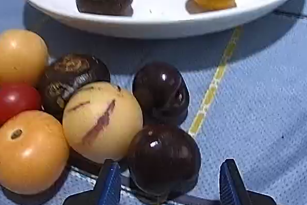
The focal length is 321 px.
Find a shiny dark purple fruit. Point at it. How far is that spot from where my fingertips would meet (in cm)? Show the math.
Where the fingertips would meet: pixel (174, 176), depth ≈ 12.9 cm
Shiny dark purple fruit: pixel (164, 160), depth ≈ 13.6 cm
Ahead = object depth − fingertip depth = 13.6 − 12.9 = 0.7 cm
Right of the fingertips ≈ -0.4 cm
Down from the fingertips ≈ -0.5 cm
Straight-line distance = √(ahead² + right² + down²) = √(0.7² + (-0.4)² + (-0.5)²) = 0.9 cm
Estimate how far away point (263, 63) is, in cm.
20.2
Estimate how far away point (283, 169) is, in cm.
14.5
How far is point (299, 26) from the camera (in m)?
0.226
